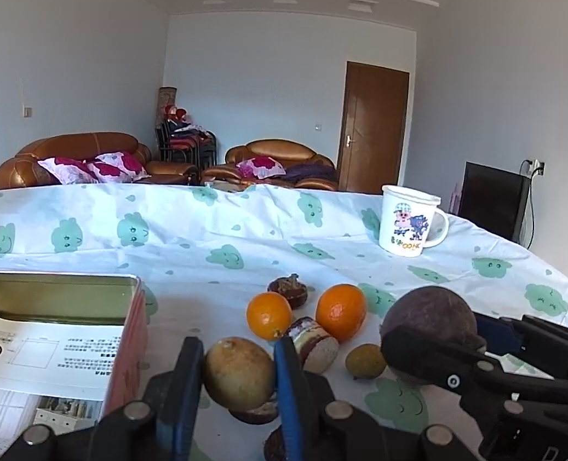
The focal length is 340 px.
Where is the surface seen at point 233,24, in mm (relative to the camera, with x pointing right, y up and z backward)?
(-610, 2972, -4121)

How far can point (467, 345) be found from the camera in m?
0.119

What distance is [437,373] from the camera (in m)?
0.112

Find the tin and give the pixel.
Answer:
(133, 327)

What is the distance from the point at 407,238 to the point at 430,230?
0.069m

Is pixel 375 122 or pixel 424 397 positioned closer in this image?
pixel 424 397

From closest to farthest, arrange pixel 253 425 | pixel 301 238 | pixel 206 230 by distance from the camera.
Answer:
pixel 253 425 < pixel 206 230 < pixel 301 238

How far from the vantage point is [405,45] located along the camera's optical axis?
156.59 inches

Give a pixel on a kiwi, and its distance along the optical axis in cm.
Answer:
(240, 379), 9.7 cm

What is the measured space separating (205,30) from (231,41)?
442 mm

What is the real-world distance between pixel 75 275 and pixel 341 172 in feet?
14.696

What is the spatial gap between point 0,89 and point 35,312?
2.822m

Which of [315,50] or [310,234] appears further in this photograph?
[315,50]

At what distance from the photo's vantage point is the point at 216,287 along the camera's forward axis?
12.71 inches

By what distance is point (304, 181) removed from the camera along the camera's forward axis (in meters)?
3.712

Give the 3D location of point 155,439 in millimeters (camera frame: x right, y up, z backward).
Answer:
(-29, -50, -64)

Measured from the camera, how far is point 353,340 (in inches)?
10.36

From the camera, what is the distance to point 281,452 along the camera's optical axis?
129mm

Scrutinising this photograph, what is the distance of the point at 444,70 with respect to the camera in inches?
120.01
